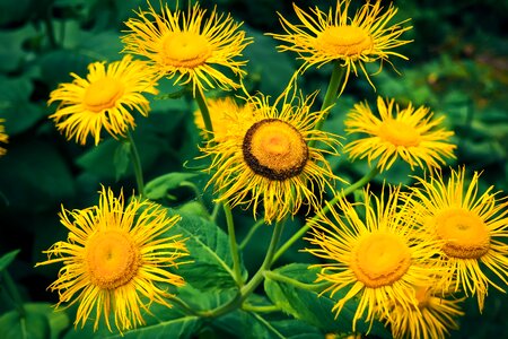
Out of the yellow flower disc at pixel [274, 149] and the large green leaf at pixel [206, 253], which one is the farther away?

The large green leaf

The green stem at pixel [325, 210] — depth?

43.0 centimetres

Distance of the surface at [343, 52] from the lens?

41.8 centimetres

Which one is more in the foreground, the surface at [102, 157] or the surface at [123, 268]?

The surface at [123, 268]

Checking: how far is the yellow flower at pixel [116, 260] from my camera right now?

38.7 centimetres

